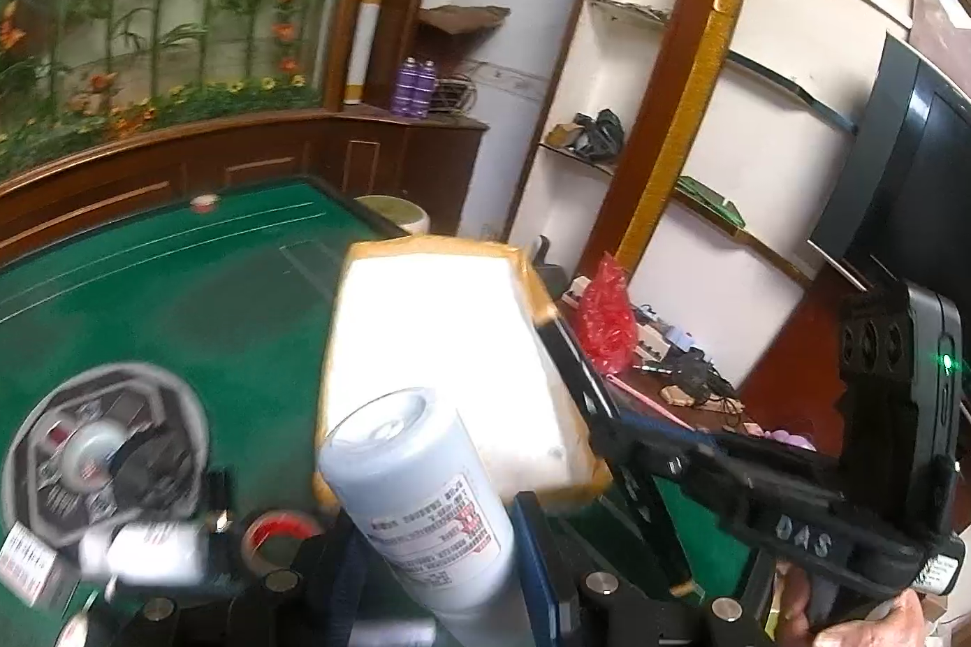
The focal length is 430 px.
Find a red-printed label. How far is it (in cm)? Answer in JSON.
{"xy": [425, 508], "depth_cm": 8.0}
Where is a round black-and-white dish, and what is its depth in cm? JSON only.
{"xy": [103, 444], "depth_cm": 24.7}
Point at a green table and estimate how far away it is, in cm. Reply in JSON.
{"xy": [132, 304], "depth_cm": 35.5}
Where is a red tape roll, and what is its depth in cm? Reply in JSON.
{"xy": [279, 531], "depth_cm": 23.0}
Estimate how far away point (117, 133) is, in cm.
78.4
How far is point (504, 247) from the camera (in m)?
0.447
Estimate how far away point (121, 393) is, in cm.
28.1
